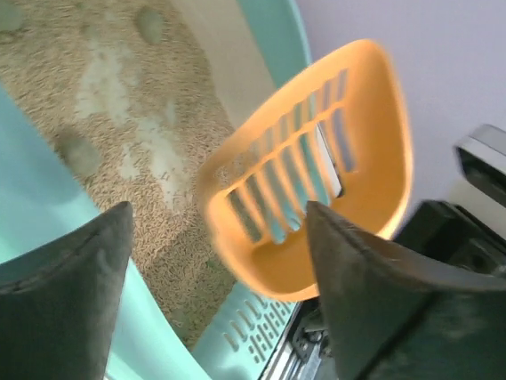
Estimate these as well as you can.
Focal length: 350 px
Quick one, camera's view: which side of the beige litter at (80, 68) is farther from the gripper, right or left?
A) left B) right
A)
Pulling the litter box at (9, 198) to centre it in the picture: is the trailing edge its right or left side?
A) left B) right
A)
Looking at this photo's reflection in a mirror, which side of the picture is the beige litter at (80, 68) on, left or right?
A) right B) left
A)
